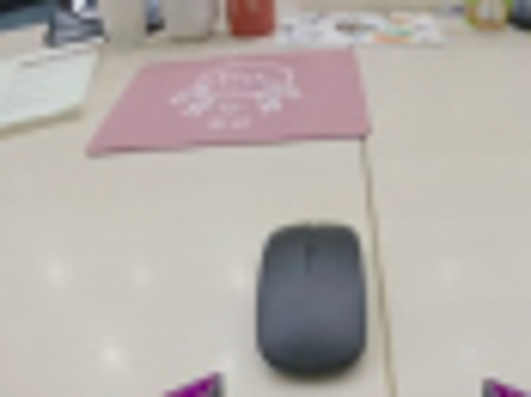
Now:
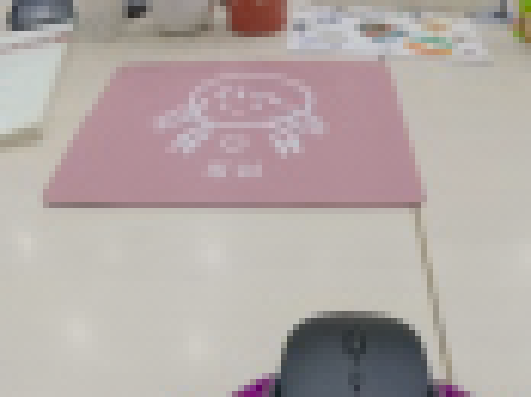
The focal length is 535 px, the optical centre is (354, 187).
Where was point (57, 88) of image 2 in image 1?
[93, 84]
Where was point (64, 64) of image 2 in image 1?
[97, 66]
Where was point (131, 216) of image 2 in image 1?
[153, 156]
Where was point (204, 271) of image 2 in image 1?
[205, 182]
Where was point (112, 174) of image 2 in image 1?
[139, 132]
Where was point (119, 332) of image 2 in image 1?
[142, 220]
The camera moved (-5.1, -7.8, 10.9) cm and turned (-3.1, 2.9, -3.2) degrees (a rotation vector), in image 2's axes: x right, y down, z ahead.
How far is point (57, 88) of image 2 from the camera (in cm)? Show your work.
Same point in image 1: (93, 84)
Lens distortion: too large to triangulate
Depth ≈ 44.4 cm
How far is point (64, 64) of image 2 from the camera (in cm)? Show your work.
Same point in image 1: (97, 66)
Lens distortion: too large to triangulate
Depth ≈ 48.5 cm
